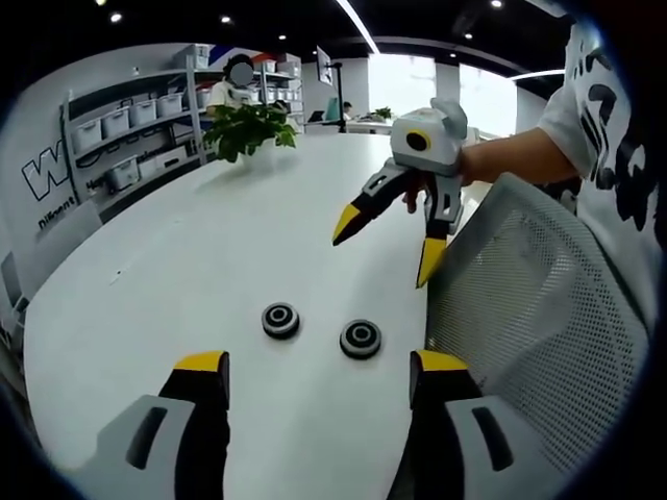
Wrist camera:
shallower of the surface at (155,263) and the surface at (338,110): The surface at (155,263).
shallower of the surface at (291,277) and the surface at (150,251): The surface at (291,277).
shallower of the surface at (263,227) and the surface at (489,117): The surface at (263,227).
